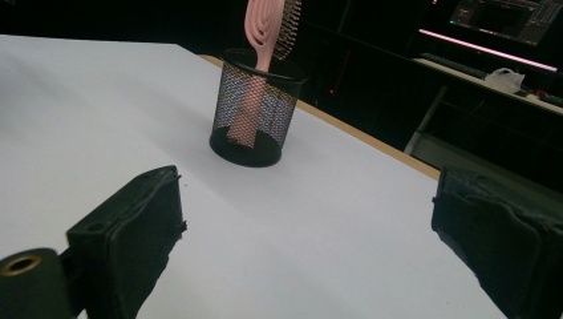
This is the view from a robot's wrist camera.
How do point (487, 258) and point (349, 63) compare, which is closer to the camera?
Point (487, 258) is the nearer one.
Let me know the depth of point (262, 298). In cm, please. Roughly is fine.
18 cm or so.
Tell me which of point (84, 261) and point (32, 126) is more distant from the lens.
That would be point (32, 126).
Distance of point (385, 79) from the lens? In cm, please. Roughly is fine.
Depth: 170 cm.
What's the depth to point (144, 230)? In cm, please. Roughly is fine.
7 cm or so.
